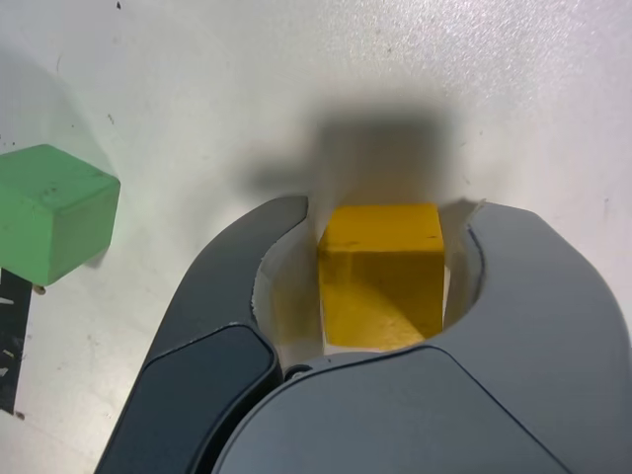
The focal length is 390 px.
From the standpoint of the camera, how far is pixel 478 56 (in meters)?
0.126

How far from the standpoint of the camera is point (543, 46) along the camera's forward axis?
0.121 m

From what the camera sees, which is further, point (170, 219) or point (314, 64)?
point (170, 219)

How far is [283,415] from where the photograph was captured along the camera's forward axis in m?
0.055

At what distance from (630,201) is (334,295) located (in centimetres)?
11.1

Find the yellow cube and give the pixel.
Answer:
(382, 282)

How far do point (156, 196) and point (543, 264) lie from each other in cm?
15.7

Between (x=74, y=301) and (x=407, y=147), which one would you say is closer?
(x=407, y=147)

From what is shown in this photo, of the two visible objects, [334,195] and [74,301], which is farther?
[74,301]

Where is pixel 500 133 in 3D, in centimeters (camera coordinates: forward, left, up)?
(13.5, -6.6, 3.7)

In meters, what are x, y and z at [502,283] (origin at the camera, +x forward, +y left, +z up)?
(0.072, -0.036, -0.009)

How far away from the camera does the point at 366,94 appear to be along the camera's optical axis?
0.456ft

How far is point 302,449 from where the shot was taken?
0.051m

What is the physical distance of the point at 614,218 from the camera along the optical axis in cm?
13.9

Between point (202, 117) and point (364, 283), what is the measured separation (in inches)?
3.74

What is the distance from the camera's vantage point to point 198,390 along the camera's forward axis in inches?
2.51

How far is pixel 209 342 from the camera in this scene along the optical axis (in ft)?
0.234
